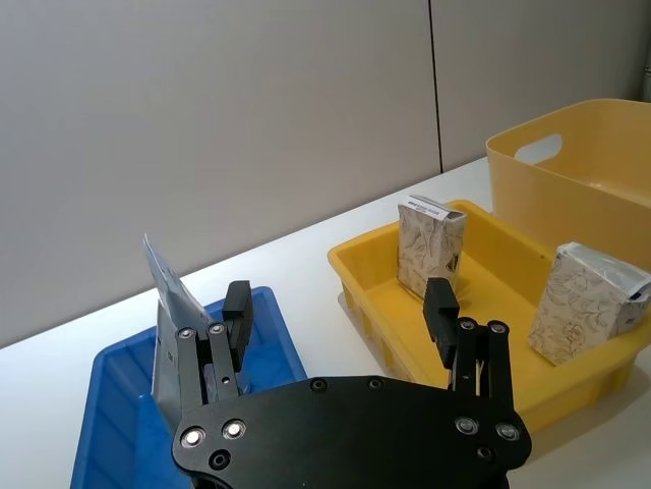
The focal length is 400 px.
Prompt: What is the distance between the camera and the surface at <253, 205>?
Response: approximately 581 mm

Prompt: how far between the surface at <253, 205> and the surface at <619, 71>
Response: approximately 804 mm

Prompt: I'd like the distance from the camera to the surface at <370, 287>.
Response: approximately 473 mm

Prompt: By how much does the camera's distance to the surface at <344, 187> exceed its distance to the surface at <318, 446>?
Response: approximately 538 mm

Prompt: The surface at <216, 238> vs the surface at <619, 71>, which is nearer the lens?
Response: the surface at <216, 238>

